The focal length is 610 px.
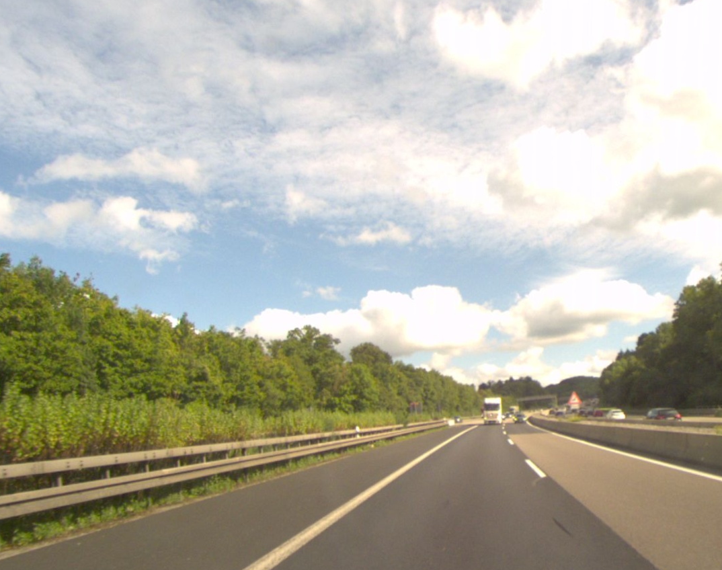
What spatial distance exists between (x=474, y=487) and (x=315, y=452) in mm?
11219

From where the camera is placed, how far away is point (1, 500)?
10367mm

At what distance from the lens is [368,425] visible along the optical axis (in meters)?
35.3

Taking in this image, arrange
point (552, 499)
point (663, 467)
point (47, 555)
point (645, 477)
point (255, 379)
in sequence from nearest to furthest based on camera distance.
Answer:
1. point (47, 555)
2. point (552, 499)
3. point (645, 477)
4. point (663, 467)
5. point (255, 379)

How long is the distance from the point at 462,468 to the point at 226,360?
166 ft

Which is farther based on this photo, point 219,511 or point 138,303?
point 138,303

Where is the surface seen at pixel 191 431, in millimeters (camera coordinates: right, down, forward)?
(-4009, 3628, 15534)

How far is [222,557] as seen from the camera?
25.1ft

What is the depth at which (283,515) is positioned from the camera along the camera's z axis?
1094 cm

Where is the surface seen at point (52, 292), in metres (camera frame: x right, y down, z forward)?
(-18.29, 1.08, 42.76)

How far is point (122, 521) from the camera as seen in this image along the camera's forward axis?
38.6 feet

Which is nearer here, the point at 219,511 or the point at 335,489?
the point at 219,511

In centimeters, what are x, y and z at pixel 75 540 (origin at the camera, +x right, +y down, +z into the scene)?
(-456, 421, 1038)

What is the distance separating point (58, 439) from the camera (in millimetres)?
11122

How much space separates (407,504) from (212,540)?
3.92 m

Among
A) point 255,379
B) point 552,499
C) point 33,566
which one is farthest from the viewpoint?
point 255,379

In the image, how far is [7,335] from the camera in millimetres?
39148

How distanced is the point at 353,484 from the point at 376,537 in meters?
7.41

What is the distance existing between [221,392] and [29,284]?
21.5 m

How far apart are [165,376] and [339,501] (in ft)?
135

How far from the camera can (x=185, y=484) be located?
13691mm

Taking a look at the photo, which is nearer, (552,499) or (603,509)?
(603,509)

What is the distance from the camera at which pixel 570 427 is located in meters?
42.9
